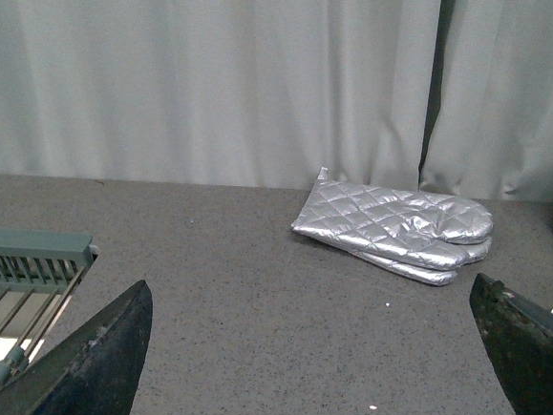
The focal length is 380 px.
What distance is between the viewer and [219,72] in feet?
1.847

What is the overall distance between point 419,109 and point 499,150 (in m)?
0.173

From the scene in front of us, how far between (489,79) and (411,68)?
12.7cm

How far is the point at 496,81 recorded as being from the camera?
1.862 feet

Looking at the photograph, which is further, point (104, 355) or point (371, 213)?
point (371, 213)

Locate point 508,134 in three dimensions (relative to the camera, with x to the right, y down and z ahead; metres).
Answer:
(0.370, -0.117, 0.613)

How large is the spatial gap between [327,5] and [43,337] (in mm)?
542

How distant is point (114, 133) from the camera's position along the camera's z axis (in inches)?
24.25

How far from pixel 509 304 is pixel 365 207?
477 millimetres

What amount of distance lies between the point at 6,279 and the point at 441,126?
0.660 m

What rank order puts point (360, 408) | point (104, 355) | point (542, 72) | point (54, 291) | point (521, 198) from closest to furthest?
1. point (104, 355)
2. point (360, 408)
3. point (54, 291)
4. point (542, 72)
5. point (521, 198)

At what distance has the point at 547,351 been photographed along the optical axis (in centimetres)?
7.4

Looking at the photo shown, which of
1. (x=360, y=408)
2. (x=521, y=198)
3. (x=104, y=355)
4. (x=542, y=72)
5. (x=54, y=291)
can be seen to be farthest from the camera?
(x=521, y=198)

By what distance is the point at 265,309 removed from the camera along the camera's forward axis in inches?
16.87

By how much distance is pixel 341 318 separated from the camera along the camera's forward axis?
0.424 meters

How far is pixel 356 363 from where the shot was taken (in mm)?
374

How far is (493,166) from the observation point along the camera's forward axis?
647 mm

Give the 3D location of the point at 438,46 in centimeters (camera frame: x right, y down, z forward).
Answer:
(22.6, -22.4, 53.7)

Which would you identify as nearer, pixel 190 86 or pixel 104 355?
pixel 104 355

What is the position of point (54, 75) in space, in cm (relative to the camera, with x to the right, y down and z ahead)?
(-33.2, -19.8, 56.9)

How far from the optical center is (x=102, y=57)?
1.814 ft

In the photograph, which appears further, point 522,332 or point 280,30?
point 280,30

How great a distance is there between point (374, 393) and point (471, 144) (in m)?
0.432
